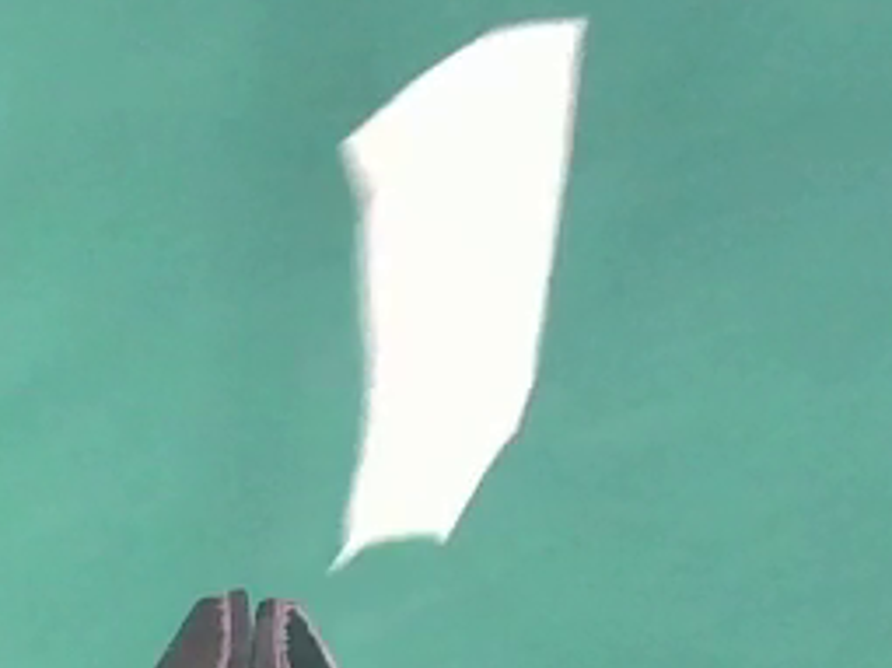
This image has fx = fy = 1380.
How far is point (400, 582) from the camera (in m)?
0.299
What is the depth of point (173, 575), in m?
0.310
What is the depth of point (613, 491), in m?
0.281
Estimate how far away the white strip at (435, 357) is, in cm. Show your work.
Actual span ≈ 10.1 cm
Endpoints: (417, 538), (468, 47)
Apparent span = √((468 - 417)² + (538 - 47)²) = 494 px
Depth = focal length × actual span / apparent span = 1380 × 10.1 / 494 = 28.2 cm
